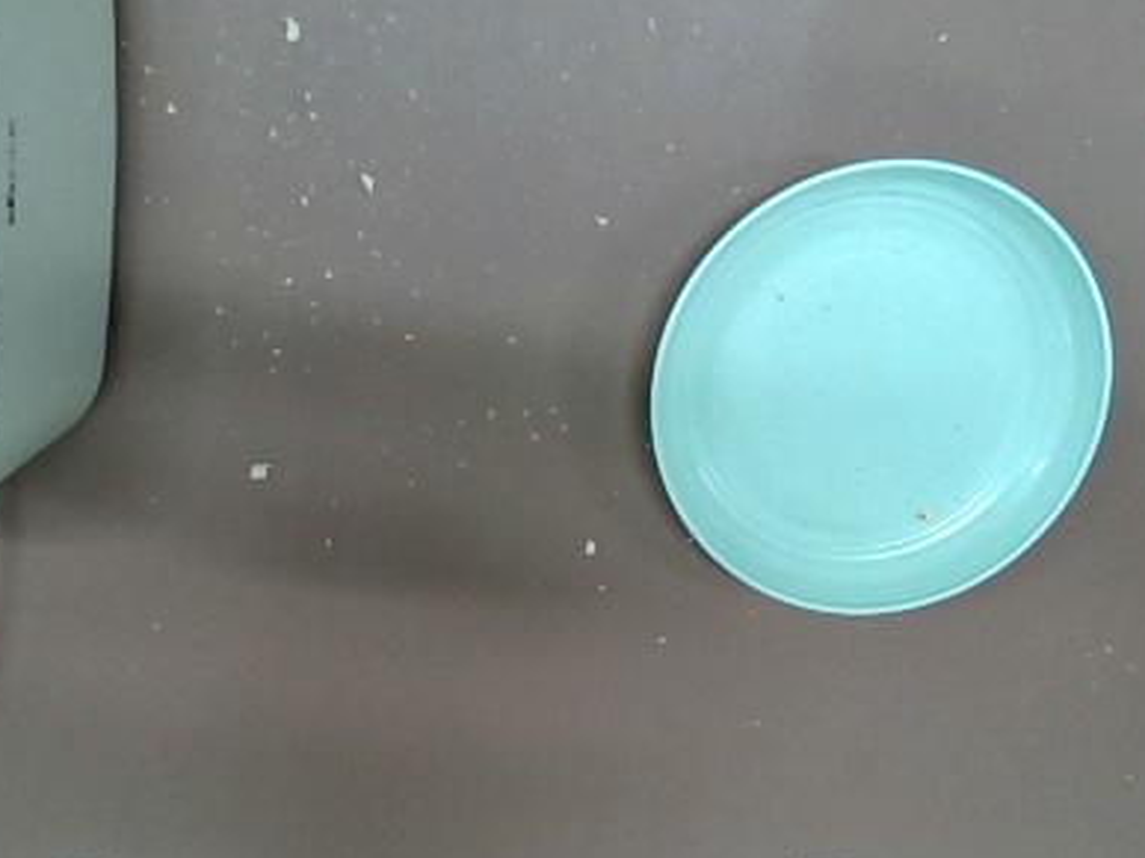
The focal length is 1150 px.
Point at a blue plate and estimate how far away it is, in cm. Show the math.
Pixel: (889, 368)
Opposite edges: (712, 555), (1049, 218)
Span in pixels = √((1049 − 712)² + (555 − 218)²) = 477 px
Real span ≈ 19.9 cm
Distance from the camera = focal length × real span / span in pixels = 1150 × 19.9 / 477 = 48.0 cm
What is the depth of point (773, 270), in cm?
48.3
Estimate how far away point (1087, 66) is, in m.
0.471
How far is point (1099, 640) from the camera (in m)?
0.550
